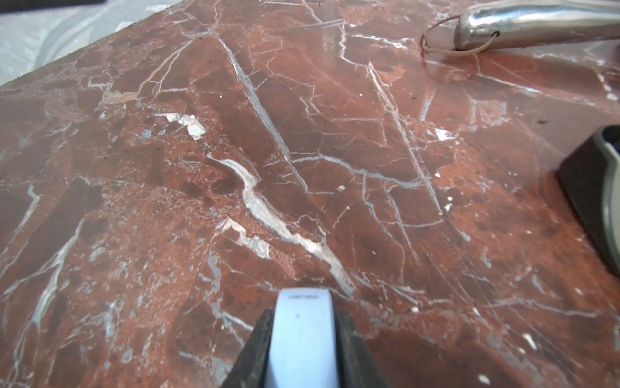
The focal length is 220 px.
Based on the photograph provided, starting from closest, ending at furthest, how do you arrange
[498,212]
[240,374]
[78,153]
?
[240,374] < [498,212] < [78,153]

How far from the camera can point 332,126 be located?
160 mm

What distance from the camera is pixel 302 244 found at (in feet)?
0.390

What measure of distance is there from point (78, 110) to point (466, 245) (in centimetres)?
31.5

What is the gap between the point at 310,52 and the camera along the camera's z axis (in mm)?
211

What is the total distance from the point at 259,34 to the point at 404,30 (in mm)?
149

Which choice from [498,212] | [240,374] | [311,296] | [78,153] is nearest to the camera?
[240,374]

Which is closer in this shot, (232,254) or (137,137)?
(232,254)

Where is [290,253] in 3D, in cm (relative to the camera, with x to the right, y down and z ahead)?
(-0.6, 2.9, 11.7)

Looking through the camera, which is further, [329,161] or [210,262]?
[329,161]

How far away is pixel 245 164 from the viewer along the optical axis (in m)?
0.150

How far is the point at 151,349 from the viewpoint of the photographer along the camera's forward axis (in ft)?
0.332

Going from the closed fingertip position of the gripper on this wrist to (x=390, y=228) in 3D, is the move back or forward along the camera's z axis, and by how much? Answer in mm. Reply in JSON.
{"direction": "forward", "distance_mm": 24}

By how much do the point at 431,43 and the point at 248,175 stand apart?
0.202 m

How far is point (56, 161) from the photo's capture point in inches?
6.62

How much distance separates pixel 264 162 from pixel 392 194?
0.083 metres

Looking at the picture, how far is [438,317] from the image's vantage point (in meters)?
0.097

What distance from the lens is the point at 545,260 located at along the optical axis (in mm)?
105

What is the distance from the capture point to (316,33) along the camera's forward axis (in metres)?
0.226

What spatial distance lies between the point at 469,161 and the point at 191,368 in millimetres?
181

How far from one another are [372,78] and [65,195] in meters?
0.243

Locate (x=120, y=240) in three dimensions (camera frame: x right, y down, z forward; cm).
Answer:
(-10.8, 2.5, 13.0)

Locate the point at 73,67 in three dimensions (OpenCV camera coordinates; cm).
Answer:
(-24.9, -13.1, 23.9)

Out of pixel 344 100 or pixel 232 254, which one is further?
pixel 344 100

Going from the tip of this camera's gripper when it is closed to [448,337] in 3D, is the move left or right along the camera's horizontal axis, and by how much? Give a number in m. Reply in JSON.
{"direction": "right", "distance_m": 0.064}

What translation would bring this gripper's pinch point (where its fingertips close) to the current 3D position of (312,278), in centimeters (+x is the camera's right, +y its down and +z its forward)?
(0.6, -1.1, 1.5)

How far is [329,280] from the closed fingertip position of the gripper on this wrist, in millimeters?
23
